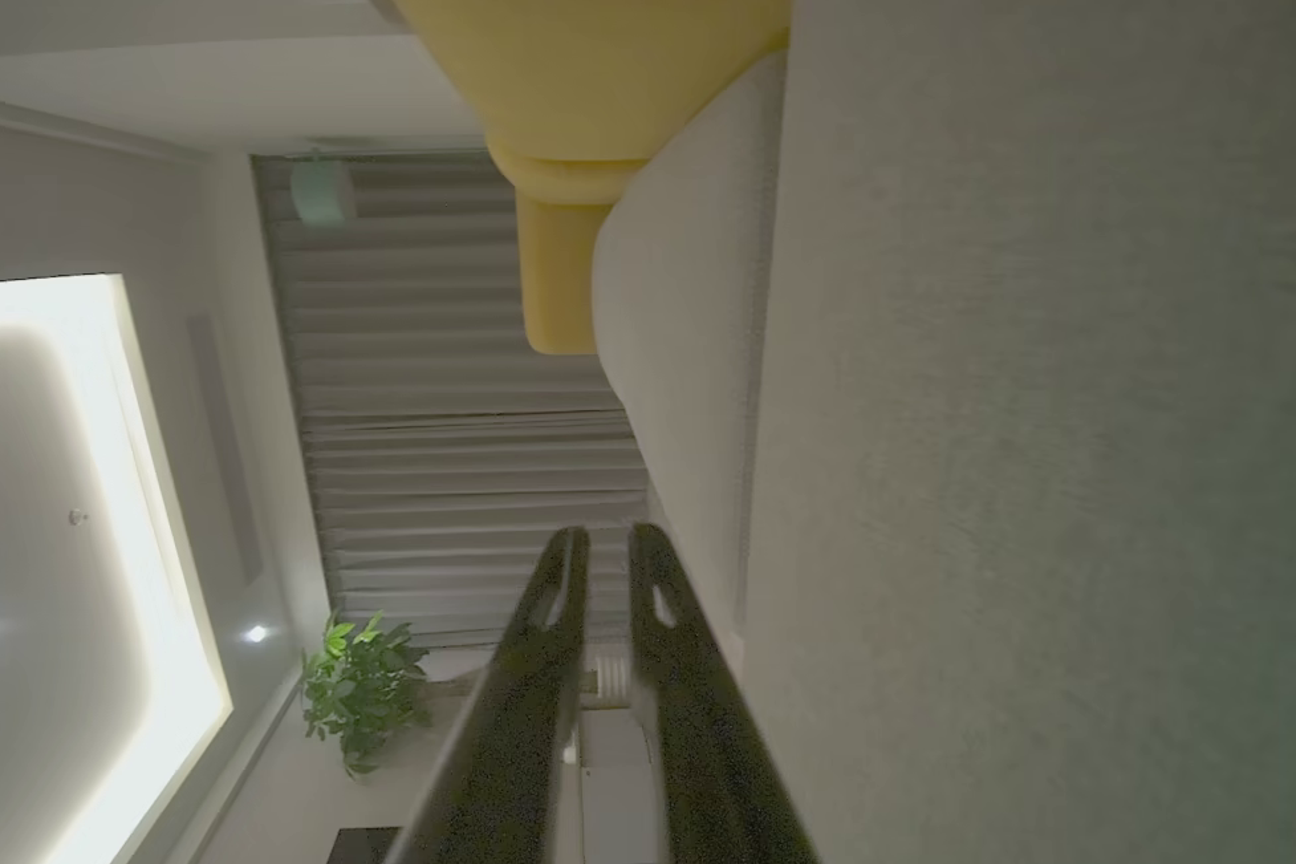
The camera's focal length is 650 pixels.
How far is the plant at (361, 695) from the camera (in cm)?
332.3
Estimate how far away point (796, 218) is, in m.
0.326
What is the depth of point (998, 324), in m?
0.173
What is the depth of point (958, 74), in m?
0.187
